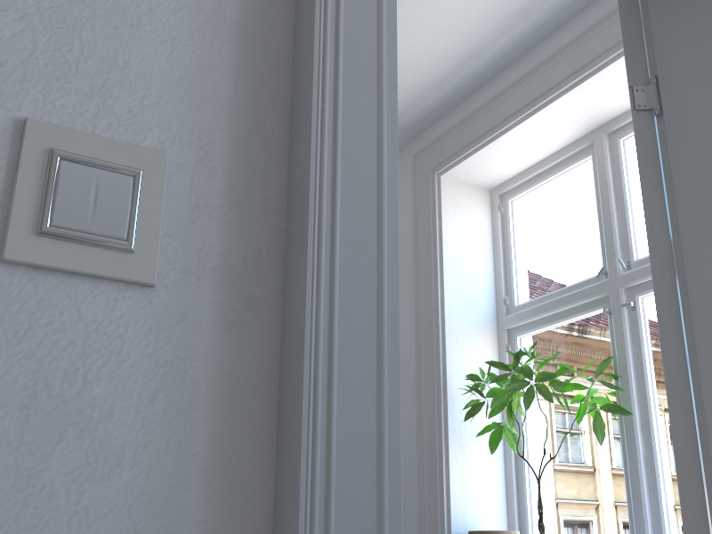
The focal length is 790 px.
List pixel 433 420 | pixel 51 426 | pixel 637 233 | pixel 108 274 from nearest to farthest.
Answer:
pixel 51 426, pixel 108 274, pixel 637 233, pixel 433 420

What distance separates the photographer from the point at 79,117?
69cm

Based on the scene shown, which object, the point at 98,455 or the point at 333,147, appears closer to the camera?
the point at 98,455

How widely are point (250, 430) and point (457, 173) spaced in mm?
3033

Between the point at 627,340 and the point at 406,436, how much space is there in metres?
1.08

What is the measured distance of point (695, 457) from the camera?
128 centimetres

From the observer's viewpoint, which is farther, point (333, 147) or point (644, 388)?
point (644, 388)

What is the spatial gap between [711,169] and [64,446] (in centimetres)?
117

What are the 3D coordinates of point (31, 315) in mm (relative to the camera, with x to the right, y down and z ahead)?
(-256, 38, 625)

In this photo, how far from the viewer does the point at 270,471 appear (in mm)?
686

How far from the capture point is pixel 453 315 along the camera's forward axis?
11.3 ft

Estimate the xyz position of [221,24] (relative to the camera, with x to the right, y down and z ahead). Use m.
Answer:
(-0.14, -0.25, 0.80)

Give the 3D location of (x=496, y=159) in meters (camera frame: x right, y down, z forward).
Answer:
(0.62, -0.47, 3.49)

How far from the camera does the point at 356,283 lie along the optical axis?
2.41 feet

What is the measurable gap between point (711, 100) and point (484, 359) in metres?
2.19

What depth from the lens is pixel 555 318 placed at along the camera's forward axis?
3.28 m

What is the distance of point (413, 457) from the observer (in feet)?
11.2

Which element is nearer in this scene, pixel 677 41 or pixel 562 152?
pixel 677 41

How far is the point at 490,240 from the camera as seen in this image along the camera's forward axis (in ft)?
12.1

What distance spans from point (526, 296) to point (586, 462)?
792 millimetres

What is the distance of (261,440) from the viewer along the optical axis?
69cm

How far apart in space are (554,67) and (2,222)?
8.93 ft

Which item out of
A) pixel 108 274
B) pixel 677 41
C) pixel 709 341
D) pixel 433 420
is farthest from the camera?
pixel 433 420
